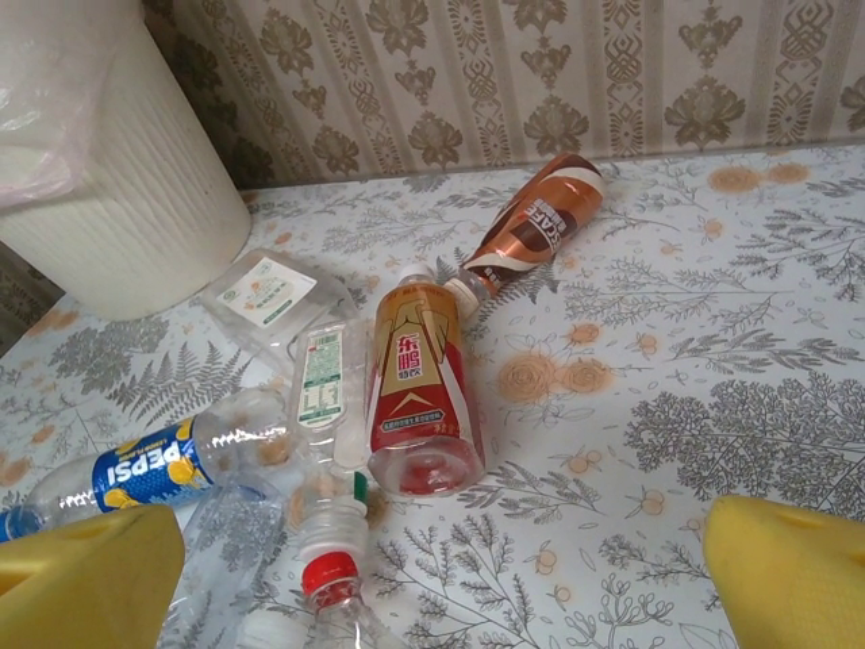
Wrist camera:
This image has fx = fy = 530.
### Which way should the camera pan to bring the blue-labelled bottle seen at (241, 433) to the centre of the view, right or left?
Left

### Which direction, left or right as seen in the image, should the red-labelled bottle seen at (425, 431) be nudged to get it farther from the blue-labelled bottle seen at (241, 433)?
Right

